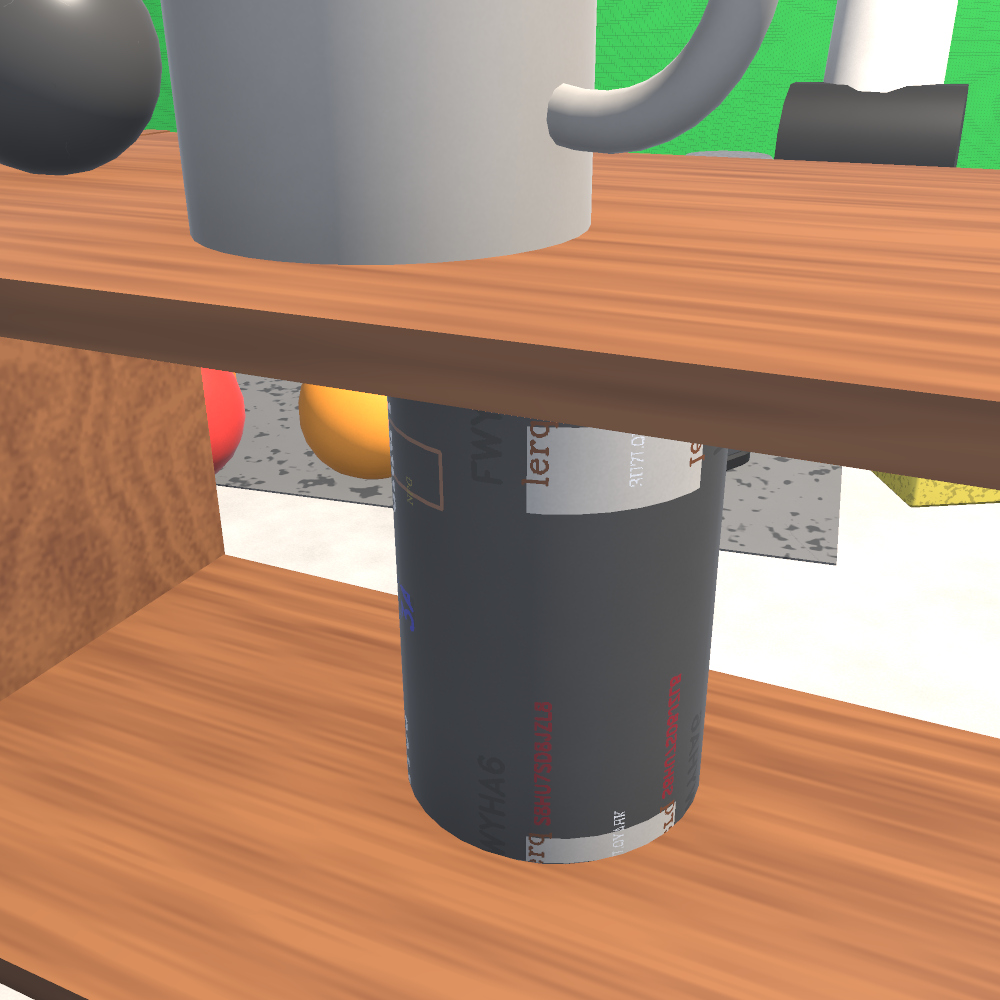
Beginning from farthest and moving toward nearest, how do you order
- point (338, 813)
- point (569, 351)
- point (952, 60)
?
1. point (952, 60)
2. point (338, 813)
3. point (569, 351)

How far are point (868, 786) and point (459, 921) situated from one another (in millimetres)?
127

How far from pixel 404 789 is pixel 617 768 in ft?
0.245

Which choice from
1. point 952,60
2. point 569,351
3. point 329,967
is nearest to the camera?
point 569,351

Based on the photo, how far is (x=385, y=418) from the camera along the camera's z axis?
49.8 cm

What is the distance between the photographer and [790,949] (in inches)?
10.04

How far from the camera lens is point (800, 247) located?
0.183m

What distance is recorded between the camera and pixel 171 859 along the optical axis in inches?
11.18

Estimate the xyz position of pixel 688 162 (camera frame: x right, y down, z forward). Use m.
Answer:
(0.051, -0.091, 0.288)

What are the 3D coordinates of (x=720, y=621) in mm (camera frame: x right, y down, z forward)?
(85, 47, 411)

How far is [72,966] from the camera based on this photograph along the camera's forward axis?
25.2 cm

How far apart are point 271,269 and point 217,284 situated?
0.012m

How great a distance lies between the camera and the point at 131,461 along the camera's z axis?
386mm

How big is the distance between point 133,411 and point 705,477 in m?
0.227

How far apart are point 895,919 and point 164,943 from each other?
7.06 inches

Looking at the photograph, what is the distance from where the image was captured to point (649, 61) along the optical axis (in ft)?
11.991

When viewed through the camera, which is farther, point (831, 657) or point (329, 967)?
point (831, 657)

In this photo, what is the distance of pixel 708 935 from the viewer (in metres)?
0.259

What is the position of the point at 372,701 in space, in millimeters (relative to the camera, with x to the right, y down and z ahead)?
(-42, 66, 349)

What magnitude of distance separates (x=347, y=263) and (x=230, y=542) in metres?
0.324

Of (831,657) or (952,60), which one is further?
(952,60)

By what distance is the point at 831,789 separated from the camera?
0.307 m
